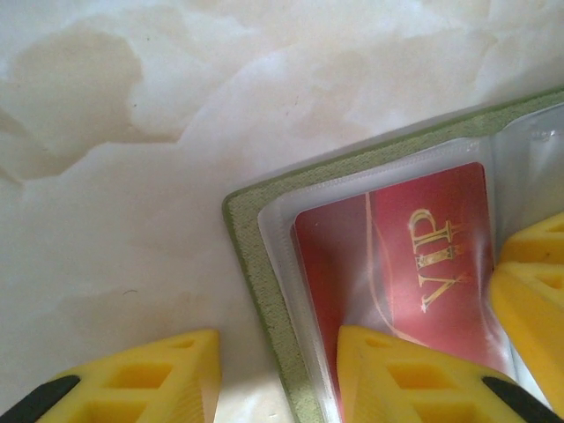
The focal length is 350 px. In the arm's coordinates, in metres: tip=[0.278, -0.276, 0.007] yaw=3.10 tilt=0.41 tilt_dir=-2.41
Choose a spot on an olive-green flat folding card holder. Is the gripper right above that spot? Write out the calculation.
Olive-green flat folding card holder: pixel (254, 259)
Going straight down, the gripper lands at: (276, 336)
Offset right in the image ≈ -0.006 m
Offset up in the image ≈ 0.023 m
Image right, in the arm's axes = (cos(yaw), sin(yaw)) = (cos(3.10), sin(3.10)) = (-0.999, 0.042)
Image up, in the arm's axes = (-sin(yaw), cos(yaw)) = (-0.042, -0.999)
Move = offset right * image right + offset up * image up = -0.006 * (-0.999, 0.042) + 0.023 * (-0.042, -0.999) = (0.005, -0.023) m
New position = tip + move = (0.278, -0.276) + (0.005, -0.023) = (0.283, -0.299) m
Length of the move = sqrt(0.005^2 + (-0.023)^2) = 0.024 m
Lined up (within 0.02 m)? 0.024 >= 0.02, so no
